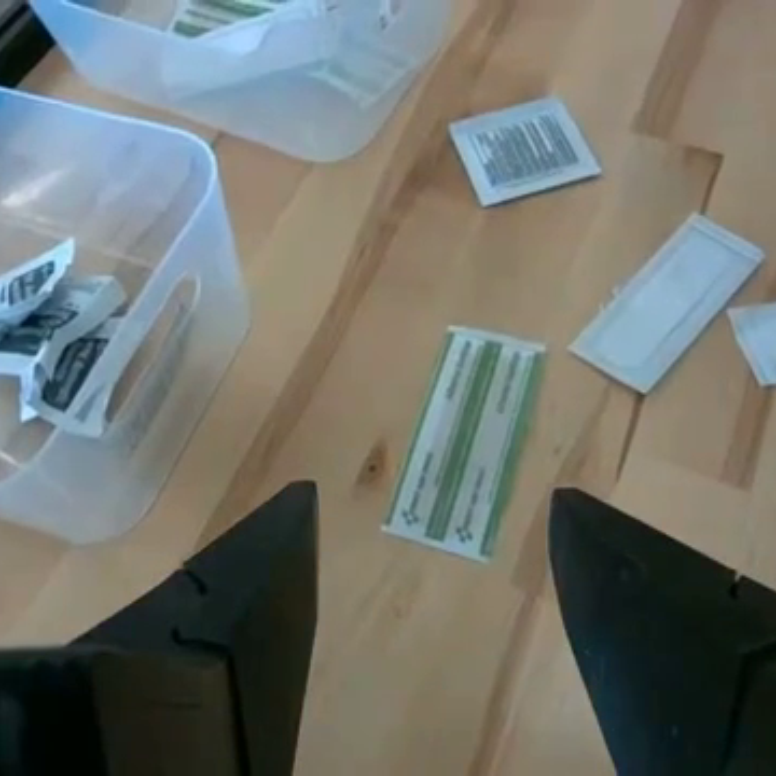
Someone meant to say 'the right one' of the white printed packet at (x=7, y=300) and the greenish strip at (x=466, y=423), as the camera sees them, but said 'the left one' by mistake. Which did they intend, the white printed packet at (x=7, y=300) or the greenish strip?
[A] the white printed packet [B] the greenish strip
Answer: B
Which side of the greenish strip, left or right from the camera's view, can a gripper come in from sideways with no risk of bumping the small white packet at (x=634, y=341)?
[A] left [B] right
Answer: A
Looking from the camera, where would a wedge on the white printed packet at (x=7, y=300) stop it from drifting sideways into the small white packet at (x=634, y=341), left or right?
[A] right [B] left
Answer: A
